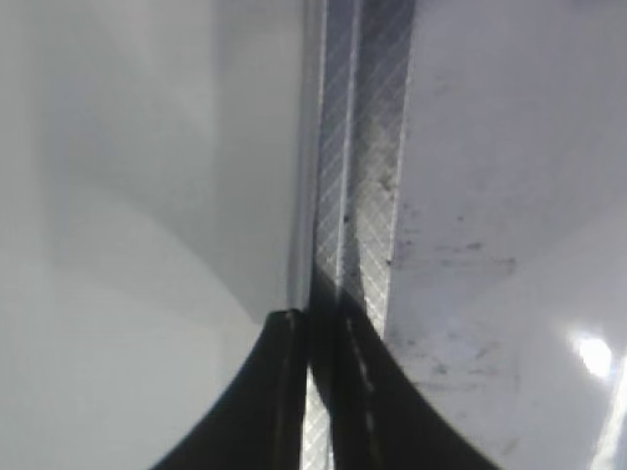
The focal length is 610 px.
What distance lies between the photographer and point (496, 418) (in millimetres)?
142

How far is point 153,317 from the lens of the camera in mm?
126

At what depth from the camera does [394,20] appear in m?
0.100

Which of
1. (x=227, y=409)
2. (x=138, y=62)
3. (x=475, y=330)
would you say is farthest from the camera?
(x=475, y=330)

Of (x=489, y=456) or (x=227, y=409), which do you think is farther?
(x=489, y=456)

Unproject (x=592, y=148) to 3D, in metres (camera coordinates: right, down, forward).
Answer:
(0.053, -0.016, 0.117)

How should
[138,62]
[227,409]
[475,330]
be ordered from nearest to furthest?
[227,409] → [138,62] → [475,330]

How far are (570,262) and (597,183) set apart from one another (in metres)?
0.017

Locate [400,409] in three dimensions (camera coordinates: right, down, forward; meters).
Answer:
(0.012, 0.023, 0.084)

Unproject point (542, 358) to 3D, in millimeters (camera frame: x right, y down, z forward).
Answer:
(50, 27, 137)

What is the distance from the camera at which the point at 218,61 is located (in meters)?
0.106

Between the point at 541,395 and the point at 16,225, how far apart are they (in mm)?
116

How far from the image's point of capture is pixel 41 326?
4.83 inches

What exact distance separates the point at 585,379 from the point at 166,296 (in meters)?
0.094

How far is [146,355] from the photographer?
13.0 centimetres

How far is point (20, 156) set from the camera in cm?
10.7

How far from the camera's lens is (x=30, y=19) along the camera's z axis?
98mm

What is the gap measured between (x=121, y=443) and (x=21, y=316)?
38 millimetres

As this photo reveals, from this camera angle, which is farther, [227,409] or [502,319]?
[502,319]

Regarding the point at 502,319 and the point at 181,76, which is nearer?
the point at 181,76

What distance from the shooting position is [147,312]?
12.5cm

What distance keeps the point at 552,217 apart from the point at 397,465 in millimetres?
69

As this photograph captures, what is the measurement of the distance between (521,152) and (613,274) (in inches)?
1.46
